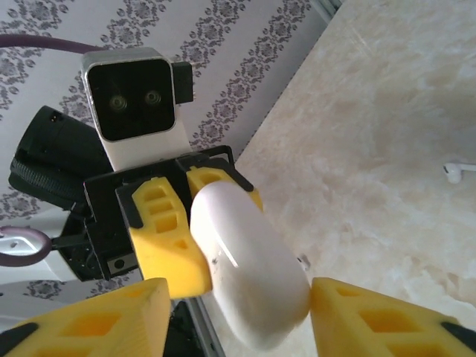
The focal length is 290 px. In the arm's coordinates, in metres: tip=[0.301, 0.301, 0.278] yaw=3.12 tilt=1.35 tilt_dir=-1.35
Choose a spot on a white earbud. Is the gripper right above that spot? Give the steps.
White earbud: pixel (454, 170)
Spot straight below the gripper: (240, 292)
Gap right in the picture ≈ 0.070 m
Gap up in the picture ≈ 0.185 m
Picture right, in the arm's axes = (cos(yaw), sin(yaw)) = (cos(3.12), sin(3.12)) = (-1.000, 0.022)
Picture up, in the arm's axes = (-sin(yaw), cos(yaw)) = (-0.022, -1.000)
Move = gap right * picture right + gap up * picture up = 0.070 * (-1.000, 0.022) + 0.185 * (-0.022, -1.000) = (-0.074, -0.183) m
Goal = tip + move = (0.301, 0.301) + (-0.074, -0.183) = (0.227, 0.118) m
Length of the move = sqrt((-0.074)^2 + (-0.183)^2) = 0.197 m
Lined up (within 0.02 m)? 0.197 >= 0.02, so no
